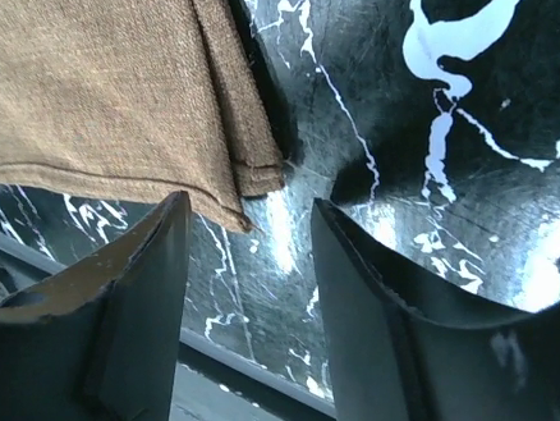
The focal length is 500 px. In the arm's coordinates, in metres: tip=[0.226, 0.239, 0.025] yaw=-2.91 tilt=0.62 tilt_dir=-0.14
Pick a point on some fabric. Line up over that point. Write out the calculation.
Fabric: at (37, 36)
Where the gripper would land: (265, 189)
Error right in the image ~ -0.096 m
Error up in the image ~ 0.027 m
Image right, in the arm's axes = (cos(yaw), sin(yaw)) = (cos(-2.91), sin(-2.91)) = (-0.973, -0.230)
Image up, in the arm's axes = (-sin(yaw), cos(yaw)) = (0.230, -0.973)
Move = error right * image right + error up * image up = -0.096 * (-0.973, -0.230) + 0.027 * (0.230, -0.973) = (0.100, -0.004) m
Target = tip + move = (0.226, 0.239) + (0.100, -0.004) = (0.326, 0.235) m
Length of the move = sqrt(0.100**2 + (-0.004)**2) = 0.100 m
Lined up already (within 0.02 m)? 0.100 >= 0.02, so no
